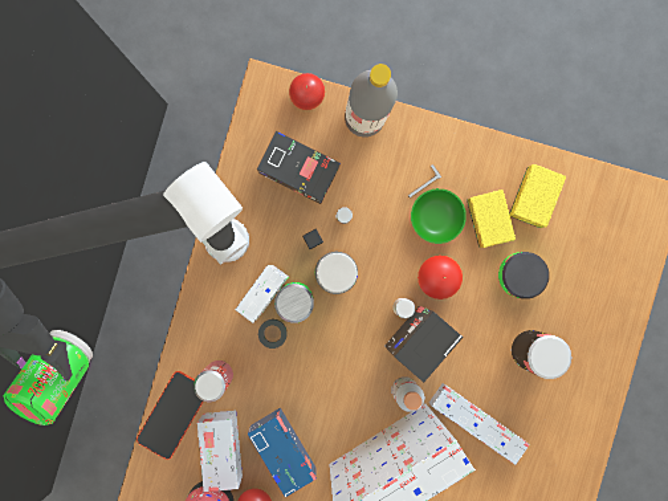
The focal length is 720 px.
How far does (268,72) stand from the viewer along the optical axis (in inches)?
52.92

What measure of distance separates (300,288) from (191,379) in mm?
288

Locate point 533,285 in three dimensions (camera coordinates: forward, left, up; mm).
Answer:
(1317, -358, -63)

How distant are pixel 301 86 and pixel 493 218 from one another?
0.418m

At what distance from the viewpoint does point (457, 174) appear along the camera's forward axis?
135.2 cm

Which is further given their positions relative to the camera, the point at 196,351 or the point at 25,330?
the point at 196,351

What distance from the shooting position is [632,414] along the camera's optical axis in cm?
222.6

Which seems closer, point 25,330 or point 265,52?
point 25,330

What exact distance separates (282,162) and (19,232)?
1.681 feet

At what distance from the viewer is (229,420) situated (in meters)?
1.251

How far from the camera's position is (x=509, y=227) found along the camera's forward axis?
4.332ft

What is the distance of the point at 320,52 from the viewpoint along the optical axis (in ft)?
7.270

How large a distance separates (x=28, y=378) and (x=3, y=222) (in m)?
0.338

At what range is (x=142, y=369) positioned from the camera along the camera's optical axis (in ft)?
7.149

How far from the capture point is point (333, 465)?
4.287 feet

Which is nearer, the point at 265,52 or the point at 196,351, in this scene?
the point at 196,351

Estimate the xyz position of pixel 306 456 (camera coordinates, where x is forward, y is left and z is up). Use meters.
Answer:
(1.301, 0.049, -0.371)
